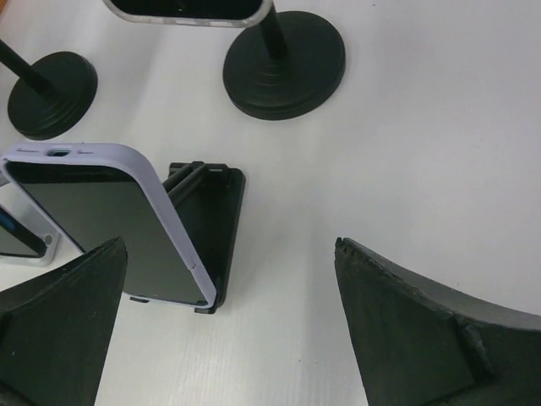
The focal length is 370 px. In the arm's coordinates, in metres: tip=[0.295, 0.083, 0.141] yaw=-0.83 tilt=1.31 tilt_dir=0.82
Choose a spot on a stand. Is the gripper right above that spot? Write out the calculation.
Stand: at (283, 71)
Spot straight below the gripper: (283, 296)
Error right in the image: about 0.013 m
Error up in the image: about 0.190 m
Image right, in the arm's axes = (cos(yaw), sin(yaw)) = (cos(-0.83), sin(-0.83)) = (0.675, -0.738)
Image up, in the arm's axes = (-sin(yaw), cos(yaw)) = (0.738, 0.675)
Move = error right * image right + error up * image up = 0.013 * (0.675, -0.738) + 0.190 * (0.738, 0.675) = (0.149, 0.119) m
Target = tip + move = (0.295, 0.083) + (0.149, 0.119) = (0.444, 0.202) m
Length of the move = sqrt(0.149^2 + 0.119^2) = 0.191 m
Lined up (within 0.02 m)? 0.191 >= 0.02, so no
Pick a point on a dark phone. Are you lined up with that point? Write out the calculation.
Dark phone: at (91, 198)
Spot straight below the gripper: (283, 296)
Error right in the image: about -0.066 m
Error up in the image: about 0.026 m
Image right, in the arm's axes = (cos(yaw), sin(yaw)) = (cos(-0.83), sin(-0.83)) = (0.675, -0.738)
Image up, in the arm's axes = (-sin(yaw), cos(yaw)) = (0.738, 0.675)
Move = error right * image right + error up * image up = -0.066 * (0.675, -0.738) + 0.026 * (0.738, 0.675) = (-0.025, 0.066) m
Target = tip + move = (0.295, 0.083) + (-0.025, 0.066) = (0.270, 0.149) m
Length of the move = sqrt((-0.025)^2 + 0.066^2) = 0.071 m
Lined up (within 0.02 m)? 0.071 >= 0.02, so no
